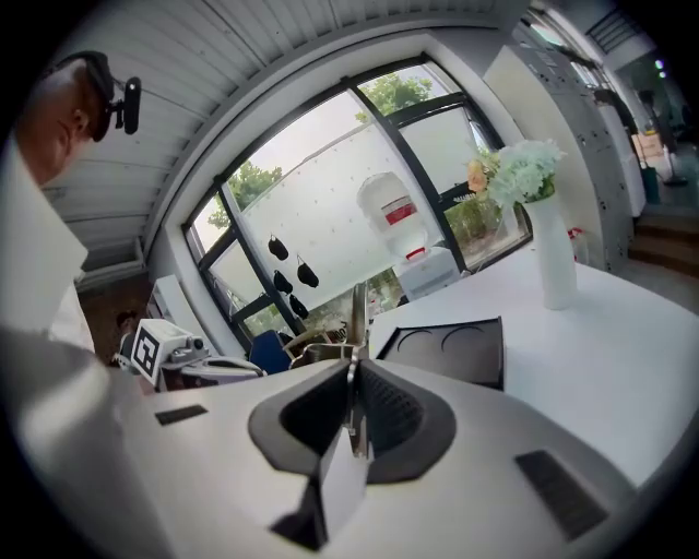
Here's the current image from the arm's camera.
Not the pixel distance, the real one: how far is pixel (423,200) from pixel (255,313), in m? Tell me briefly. Roughly 2.13 meters.
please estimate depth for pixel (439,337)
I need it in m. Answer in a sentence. The depth is 0.31 meters.
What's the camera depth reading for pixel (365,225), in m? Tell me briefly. About 1.40 meters from the camera.
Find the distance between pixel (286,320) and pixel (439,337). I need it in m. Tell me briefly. Just about 1.63 meters.
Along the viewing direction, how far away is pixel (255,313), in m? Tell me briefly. 1.76 meters from the camera.
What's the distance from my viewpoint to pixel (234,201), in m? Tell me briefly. Around 1.48 meters.
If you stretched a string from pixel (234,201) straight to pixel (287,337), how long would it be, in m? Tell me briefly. Roughly 1.59 meters.
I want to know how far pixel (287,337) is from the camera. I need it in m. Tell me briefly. Maybe 1.51 meters.
